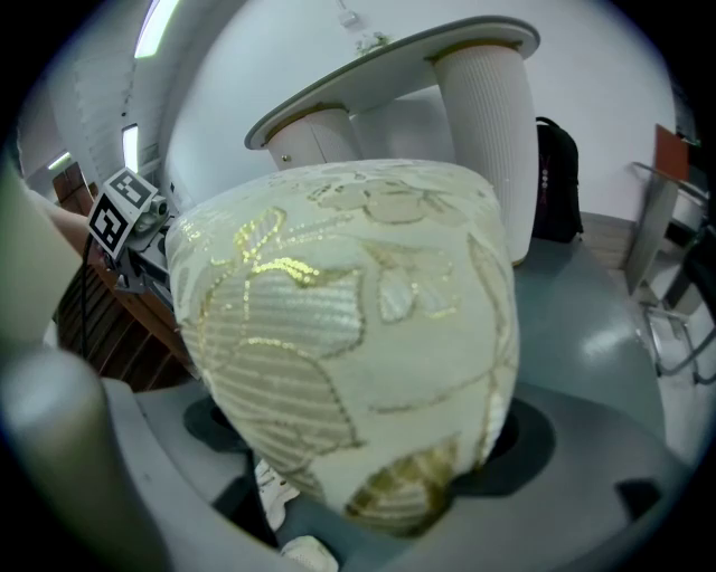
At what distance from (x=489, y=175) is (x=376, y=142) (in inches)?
17.62

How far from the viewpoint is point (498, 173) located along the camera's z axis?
1.436 ft

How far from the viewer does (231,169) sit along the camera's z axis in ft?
3.21

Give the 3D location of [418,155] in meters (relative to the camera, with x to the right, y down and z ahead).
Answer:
(0.227, -0.496, 0.525)

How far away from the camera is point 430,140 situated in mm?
461

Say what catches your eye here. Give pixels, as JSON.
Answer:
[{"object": "cushion", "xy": [347, 325]}]

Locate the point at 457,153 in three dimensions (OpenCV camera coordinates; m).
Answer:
(0.348, -0.473, 0.456)

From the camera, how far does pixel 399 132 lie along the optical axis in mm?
480

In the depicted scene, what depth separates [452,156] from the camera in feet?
1.55

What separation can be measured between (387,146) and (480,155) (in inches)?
13.56

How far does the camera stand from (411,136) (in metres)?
0.48

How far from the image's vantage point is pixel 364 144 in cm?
56.8

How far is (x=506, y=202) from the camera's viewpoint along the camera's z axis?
0.50 metres
